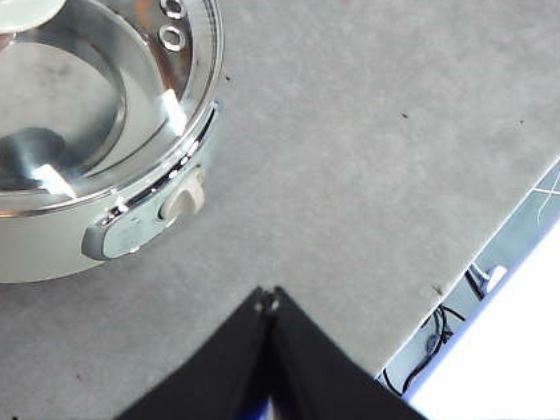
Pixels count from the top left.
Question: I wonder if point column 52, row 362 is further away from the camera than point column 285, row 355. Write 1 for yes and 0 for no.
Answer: 1

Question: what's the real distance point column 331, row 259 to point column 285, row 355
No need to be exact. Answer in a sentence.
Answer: From point column 331, row 259 to point column 285, row 355 it is 38 cm.

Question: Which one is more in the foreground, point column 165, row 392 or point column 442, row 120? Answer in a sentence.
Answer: Between point column 165, row 392 and point column 442, row 120, the one more in the foreground is point column 165, row 392.

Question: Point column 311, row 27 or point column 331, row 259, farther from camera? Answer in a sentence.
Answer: Between point column 331, row 259 and point column 311, row 27, the one that lies farther from the camera is point column 311, row 27.

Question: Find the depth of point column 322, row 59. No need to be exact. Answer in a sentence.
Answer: The z-distance from the camera to point column 322, row 59 is 55 cm.

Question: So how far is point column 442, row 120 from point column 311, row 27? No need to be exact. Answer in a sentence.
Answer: The vector from point column 442, row 120 to point column 311, row 27 has a length of 15 cm.

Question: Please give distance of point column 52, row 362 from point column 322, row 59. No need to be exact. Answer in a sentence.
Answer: In the real scene, point column 52, row 362 and point column 322, row 59 are separated by 34 cm, point to point.

